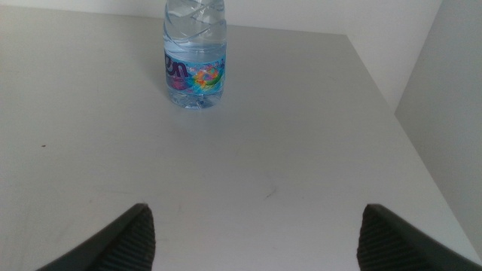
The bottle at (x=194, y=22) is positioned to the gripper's left.
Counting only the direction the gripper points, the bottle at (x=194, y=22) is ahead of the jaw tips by 239 millimeters.
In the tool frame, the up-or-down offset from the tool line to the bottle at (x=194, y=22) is 62 millimeters up.
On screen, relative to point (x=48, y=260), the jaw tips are higher.
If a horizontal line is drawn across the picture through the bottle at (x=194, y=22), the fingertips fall below it.
